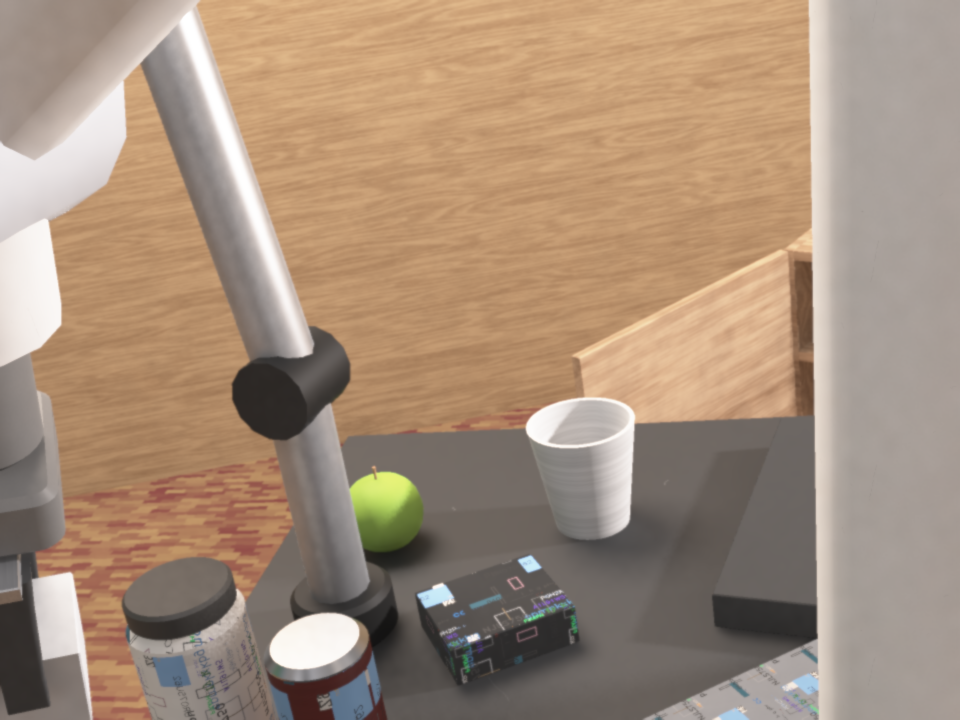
**Which is the closer of the two, the box at (496, 618) or the jar at (195, 644)?
A) the box B) the jar**
B

**depth check: the cup at (586, 470) vs point (451, 111), which is farther
A) point (451, 111) B) the cup at (586, 470)**
A

**Is point (635, 457) nearer the camera than point (943, 596), or is it the reverse?
A) point (943, 596) B) point (635, 457)**
A

**Seen from the camera, which is farther off, point (169, 426) or point (390, 466)?
A) point (169, 426) B) point (390, 466)**
A

